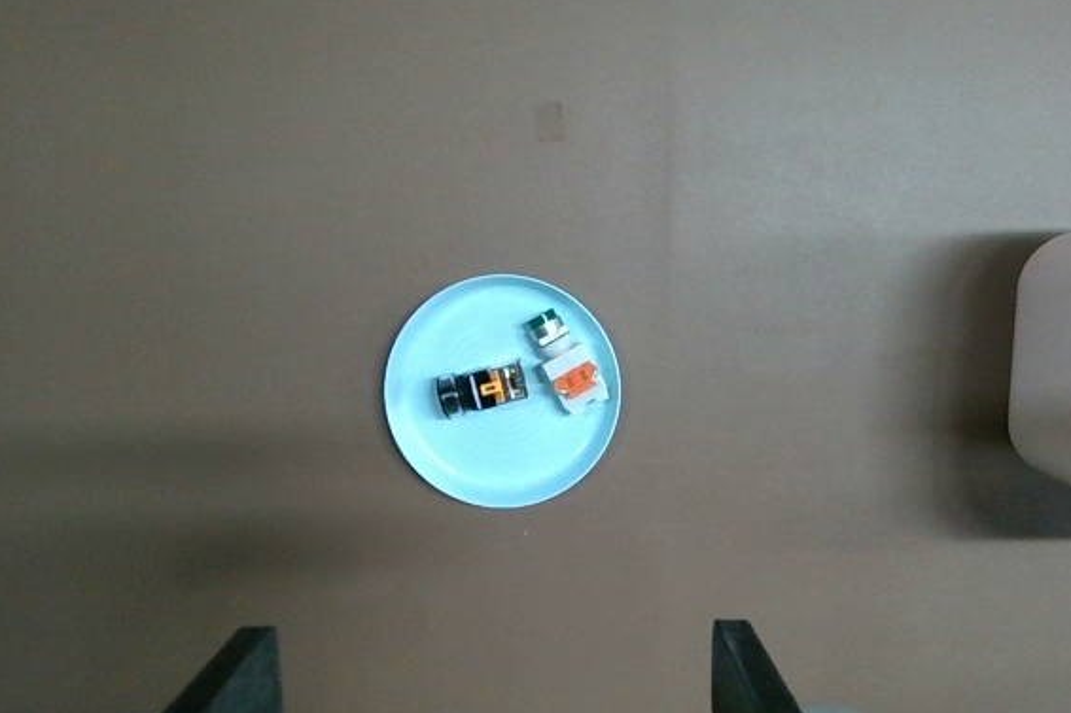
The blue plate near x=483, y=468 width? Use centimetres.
18.7 centimetres
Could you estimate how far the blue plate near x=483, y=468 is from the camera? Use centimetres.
59.0 centimetres
